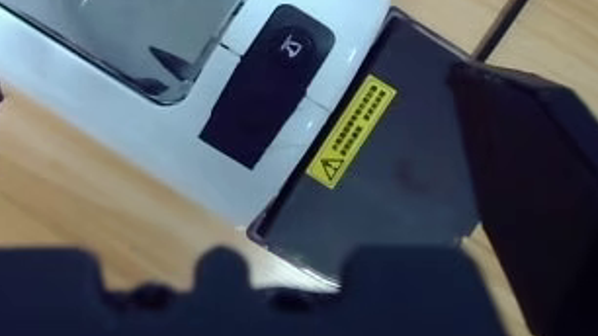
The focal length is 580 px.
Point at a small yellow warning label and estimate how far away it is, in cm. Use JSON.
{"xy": [370, 102], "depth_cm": 22.2}
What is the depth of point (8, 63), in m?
0.192
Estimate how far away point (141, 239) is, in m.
0.394
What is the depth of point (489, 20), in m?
0.383
